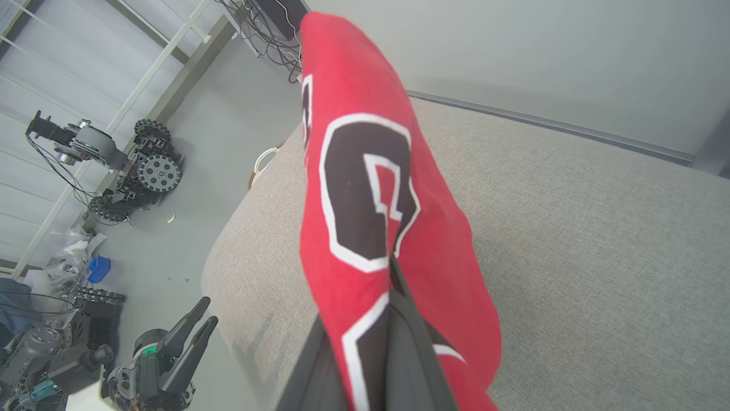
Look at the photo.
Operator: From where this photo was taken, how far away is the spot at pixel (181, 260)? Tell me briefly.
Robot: Depth: 1.21 metres.
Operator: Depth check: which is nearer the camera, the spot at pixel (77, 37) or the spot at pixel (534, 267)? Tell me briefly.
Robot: I'd say the spot at pixel (534, 267).
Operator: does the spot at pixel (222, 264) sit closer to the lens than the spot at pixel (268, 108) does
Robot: yes
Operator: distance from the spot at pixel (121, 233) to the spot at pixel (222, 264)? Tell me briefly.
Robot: Around 1.55 metres.
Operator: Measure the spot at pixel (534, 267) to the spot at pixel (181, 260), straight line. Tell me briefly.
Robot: Around 1.35 metres.
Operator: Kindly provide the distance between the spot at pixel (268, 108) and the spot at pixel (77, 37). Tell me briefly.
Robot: About 1.20 metres.
